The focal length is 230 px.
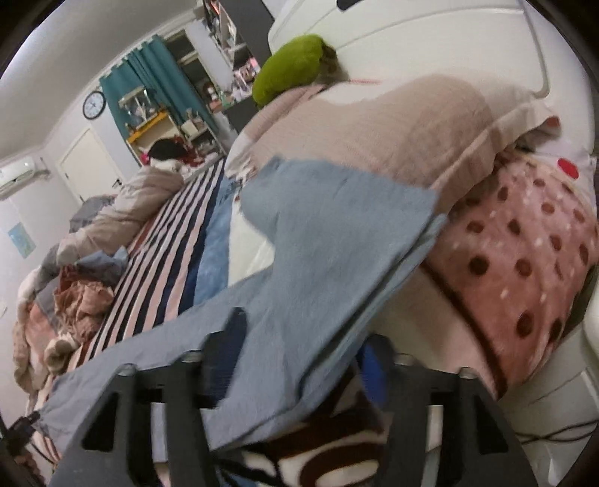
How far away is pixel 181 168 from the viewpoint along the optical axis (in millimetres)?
1749

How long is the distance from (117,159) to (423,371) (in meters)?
3.559

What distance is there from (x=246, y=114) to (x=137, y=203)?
84.0 cm

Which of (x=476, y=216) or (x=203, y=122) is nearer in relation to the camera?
(x=476, y=216)

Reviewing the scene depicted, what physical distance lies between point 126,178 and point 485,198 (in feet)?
11.585

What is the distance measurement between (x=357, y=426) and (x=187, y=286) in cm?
32.6

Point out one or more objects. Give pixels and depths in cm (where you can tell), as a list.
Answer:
- pants [318, 240]
- beige pillow [393, 127]: 17.4 cm
- green pillow [288, 67]: 55.9 cm
- pink dotted blanket [524, 255]
- white headboard [449, 45]

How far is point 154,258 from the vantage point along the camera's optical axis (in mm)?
559

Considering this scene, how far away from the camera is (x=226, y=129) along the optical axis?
100.39 inches

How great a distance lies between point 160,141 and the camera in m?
1.691

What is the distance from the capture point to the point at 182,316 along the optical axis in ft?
0.947

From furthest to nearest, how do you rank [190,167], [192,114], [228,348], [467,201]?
[192,114]
[190,167]
[467,201]
[228,348]

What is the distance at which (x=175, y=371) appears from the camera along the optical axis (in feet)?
0.218

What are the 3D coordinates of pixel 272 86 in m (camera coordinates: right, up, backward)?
(-0.071, 0.584, -0.642)

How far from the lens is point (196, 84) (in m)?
2.153

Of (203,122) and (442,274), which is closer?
(442,274)

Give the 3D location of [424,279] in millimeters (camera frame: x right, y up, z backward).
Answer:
(103, -19, -159)

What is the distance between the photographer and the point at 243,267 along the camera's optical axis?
0.308 metres
